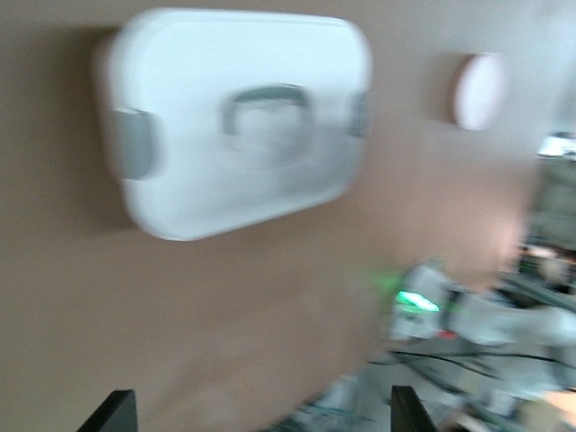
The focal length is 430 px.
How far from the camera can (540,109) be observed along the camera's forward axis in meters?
1.327

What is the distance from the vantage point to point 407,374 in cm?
132.9

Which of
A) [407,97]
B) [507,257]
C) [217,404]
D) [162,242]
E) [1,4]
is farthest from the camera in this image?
[507,257]

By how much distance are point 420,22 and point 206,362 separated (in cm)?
77.0

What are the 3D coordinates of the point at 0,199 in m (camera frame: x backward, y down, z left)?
(-0.494, -0.019, 0.329)

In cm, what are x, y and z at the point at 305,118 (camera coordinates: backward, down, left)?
(-53.6, -12.0, -2.1)

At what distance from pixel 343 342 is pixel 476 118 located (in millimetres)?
667

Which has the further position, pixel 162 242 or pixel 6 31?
pixel 162 242

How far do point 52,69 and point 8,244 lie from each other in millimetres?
212

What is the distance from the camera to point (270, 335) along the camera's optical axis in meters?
0.868

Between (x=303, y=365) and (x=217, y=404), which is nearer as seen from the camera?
(x=217, y=404)

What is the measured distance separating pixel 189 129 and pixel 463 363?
3.452 feet

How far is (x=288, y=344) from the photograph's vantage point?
36.07 inches

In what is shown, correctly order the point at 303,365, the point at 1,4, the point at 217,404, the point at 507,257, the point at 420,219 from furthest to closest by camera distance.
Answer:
the point at 507,257 > the point at 420,219 > the point at 303,365 > the point at 217,404 > the point at 1,4

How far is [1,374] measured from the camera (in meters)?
0.553

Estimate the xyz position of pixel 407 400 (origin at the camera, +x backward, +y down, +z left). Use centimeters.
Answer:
(-13.1, 5.7, -3.7)

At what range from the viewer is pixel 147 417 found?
0.729 m

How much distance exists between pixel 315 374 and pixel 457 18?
85.9 centimetres

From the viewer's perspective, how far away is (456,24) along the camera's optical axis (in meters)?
0.924

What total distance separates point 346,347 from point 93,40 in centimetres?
85.5

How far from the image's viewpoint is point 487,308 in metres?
1.105

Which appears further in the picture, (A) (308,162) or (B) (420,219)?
(B) (420,219)

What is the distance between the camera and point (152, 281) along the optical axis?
652 millimetres
